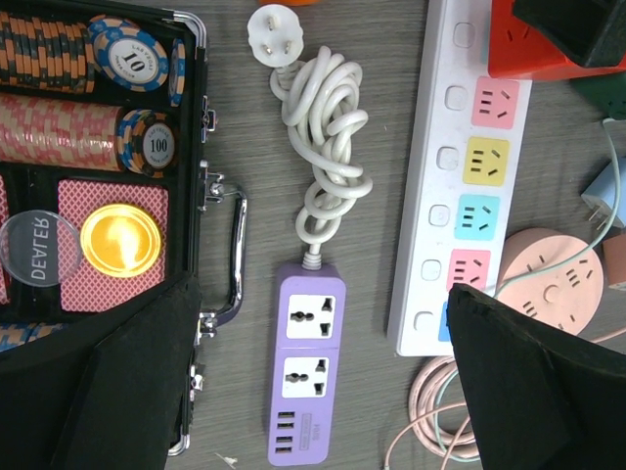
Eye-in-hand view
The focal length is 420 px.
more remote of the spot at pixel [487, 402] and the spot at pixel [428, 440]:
The spot at pixel [428, 440].
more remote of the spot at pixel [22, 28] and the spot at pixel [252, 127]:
The spot at pixel [252, 127].
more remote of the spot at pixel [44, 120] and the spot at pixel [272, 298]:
The spot at pixel [272, 298].
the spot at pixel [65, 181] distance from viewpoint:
275 mm.
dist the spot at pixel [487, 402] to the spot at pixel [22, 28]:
287 mm.
